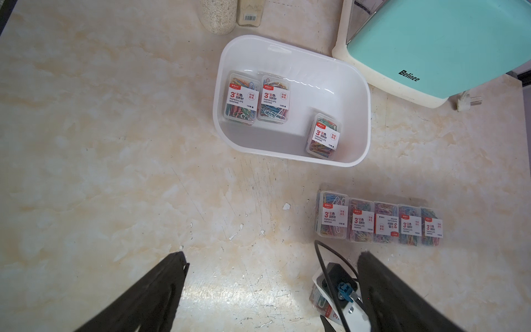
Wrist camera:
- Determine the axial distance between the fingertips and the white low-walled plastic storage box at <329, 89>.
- 30.9cm along the approach axis.
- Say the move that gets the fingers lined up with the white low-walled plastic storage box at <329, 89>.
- Needs 11.8cm right and 4.2cm up to point at the white low-walled plastic storage box at <329, 89>.
